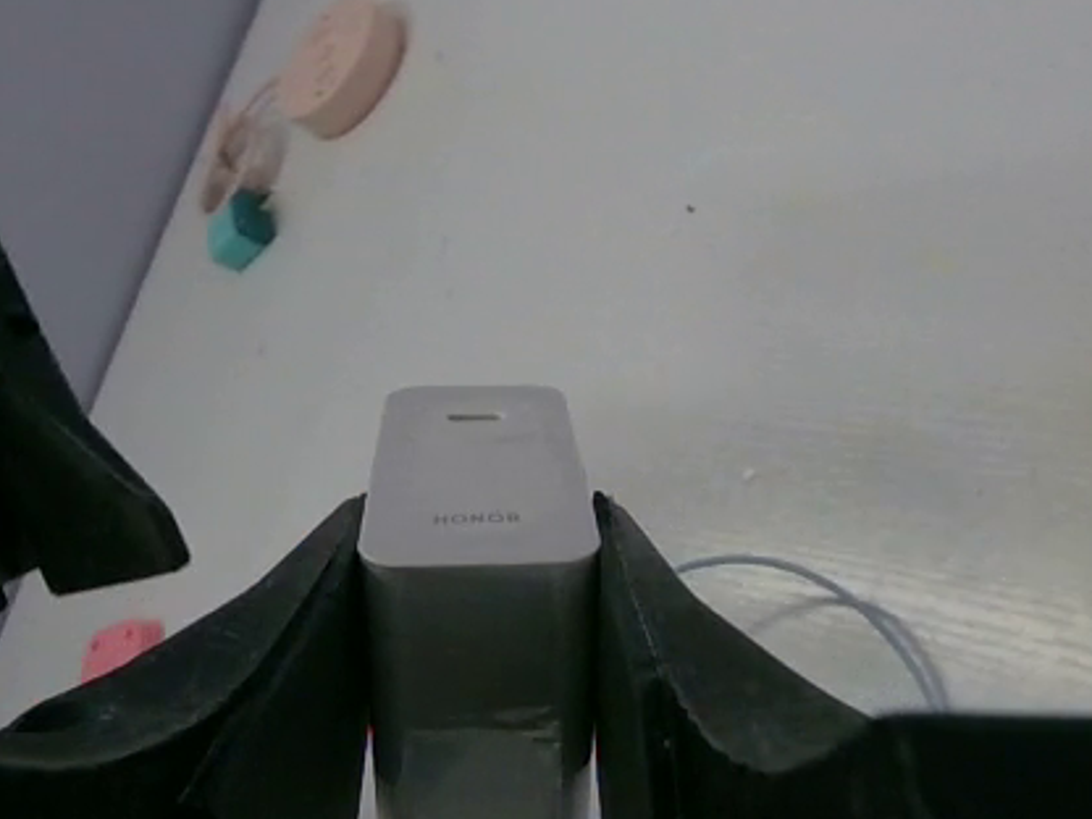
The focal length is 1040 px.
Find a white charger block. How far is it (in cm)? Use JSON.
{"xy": [481, 536], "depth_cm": 12.1}
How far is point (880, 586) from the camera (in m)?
0.352
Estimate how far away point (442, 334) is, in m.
0.561
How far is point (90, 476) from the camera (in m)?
0.212
